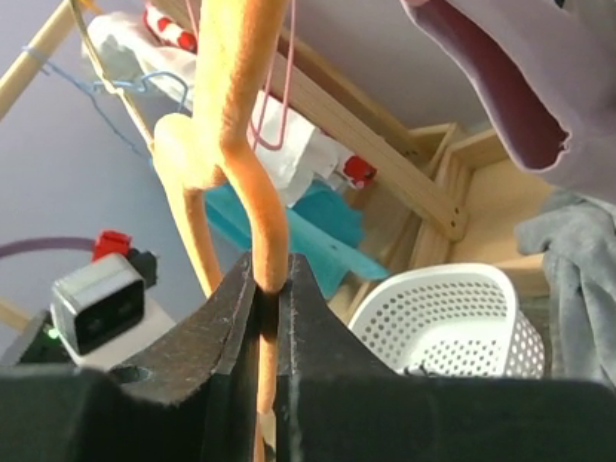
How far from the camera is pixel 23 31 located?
0.895 metres

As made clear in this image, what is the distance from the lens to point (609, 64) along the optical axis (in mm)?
398

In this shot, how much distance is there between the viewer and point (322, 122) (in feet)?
2.177

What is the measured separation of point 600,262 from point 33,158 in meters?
0.772

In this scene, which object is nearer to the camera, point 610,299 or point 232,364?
point 232,364

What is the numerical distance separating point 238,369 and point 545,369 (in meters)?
0.540

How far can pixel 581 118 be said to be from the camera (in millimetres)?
364

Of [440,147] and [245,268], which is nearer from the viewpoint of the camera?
[245,268]

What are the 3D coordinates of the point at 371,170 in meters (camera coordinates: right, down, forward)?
(0.075, -0.072, 0.688)

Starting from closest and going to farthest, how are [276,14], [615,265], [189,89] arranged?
[276,14], [615,265], [189,89]

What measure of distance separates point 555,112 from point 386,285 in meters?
0.384

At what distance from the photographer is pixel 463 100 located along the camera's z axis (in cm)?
89.0

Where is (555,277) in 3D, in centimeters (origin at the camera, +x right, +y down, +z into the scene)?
(22.9, 4.2, 54.8)

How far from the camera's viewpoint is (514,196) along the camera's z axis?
738 millimetres

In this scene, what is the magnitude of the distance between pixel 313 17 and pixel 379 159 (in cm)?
30.5

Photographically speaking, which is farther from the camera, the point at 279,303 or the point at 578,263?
the point at 578,263

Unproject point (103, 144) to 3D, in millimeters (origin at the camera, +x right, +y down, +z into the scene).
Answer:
(-331, -139, 929)

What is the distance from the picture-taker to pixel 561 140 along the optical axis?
1.152ft

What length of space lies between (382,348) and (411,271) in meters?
0.109

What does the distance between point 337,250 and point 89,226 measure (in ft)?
1.367

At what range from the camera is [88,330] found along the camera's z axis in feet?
1.005

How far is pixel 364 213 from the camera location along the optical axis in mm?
819

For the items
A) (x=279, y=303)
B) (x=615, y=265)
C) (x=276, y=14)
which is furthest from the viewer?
(x=615, y=265)
